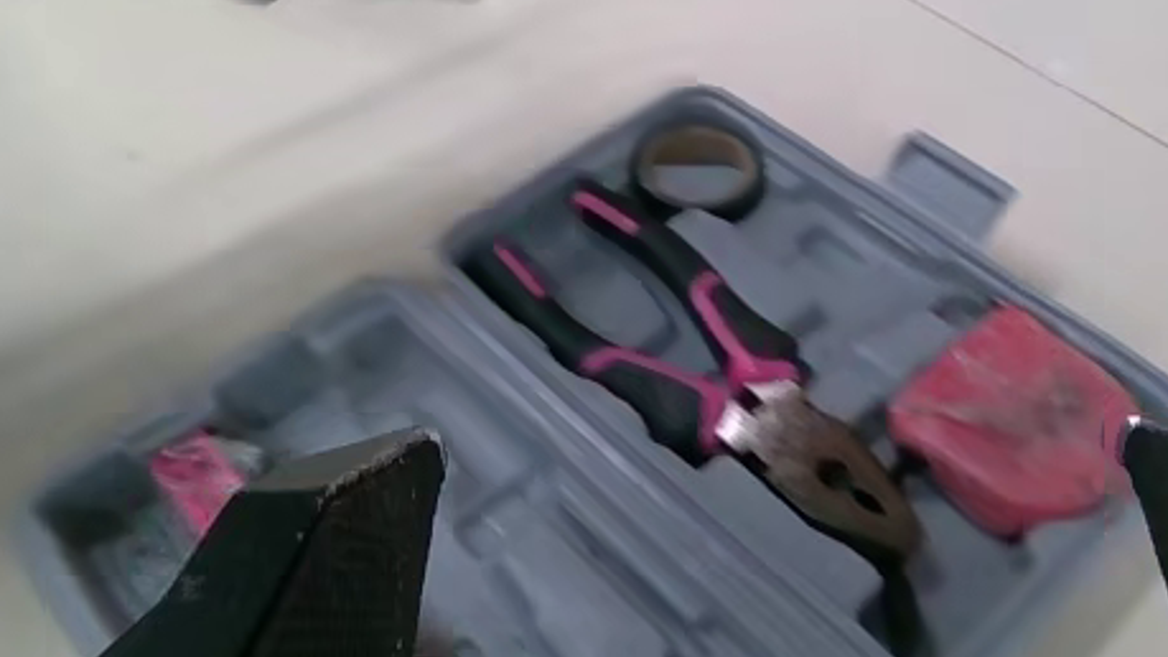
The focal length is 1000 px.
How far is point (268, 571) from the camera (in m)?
0.067
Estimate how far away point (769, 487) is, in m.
0.261
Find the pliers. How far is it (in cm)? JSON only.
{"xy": [675, 401], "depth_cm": 27.3}
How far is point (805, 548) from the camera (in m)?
0.245
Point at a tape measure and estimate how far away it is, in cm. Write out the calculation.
Position in the image: (1003, 418)
Endpoints: (945, 349), (1096, 508)
Apparent size = sqrt((1096 - 945)^2 + (508 - 349)^2) = 219 px
Real size: about 5.9 cm
Depth = focal length * real size / apparent size = 1000 * 5.9 / 219 = 26.9 cm
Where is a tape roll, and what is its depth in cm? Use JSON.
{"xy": [701, 164], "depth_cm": 34.2}
